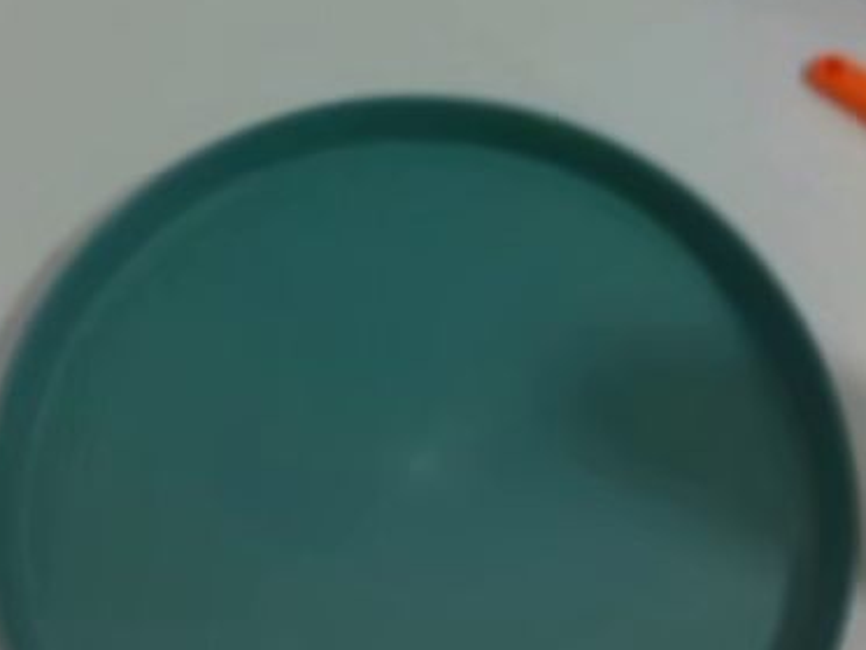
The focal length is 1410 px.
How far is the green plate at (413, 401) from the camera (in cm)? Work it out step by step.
True size ≈ 22.4 cm
Edges: (1, 396), (834, 396)
Size in pixels = 834 − 1 = 833 px
Depth = focal length × true size / size in pixels = 1410 × 22.4 / 833 = 37.9 cm
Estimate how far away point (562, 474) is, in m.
0.377
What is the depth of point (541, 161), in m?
0.436
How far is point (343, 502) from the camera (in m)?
0.371
